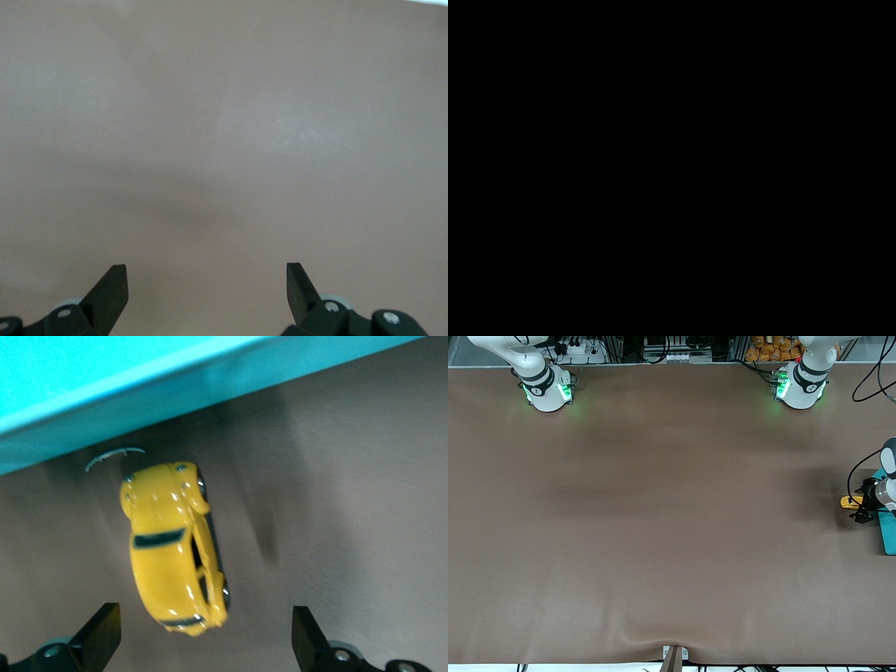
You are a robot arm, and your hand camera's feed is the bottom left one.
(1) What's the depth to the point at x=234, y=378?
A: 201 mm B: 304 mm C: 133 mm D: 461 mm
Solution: C
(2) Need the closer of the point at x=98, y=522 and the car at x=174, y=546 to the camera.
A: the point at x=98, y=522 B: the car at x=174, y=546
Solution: B
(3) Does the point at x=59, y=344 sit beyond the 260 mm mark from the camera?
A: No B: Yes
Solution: A
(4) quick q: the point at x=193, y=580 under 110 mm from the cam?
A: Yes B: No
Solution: B
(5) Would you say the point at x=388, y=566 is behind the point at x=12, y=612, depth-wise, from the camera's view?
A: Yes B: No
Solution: B
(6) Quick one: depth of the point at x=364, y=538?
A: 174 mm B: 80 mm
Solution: A
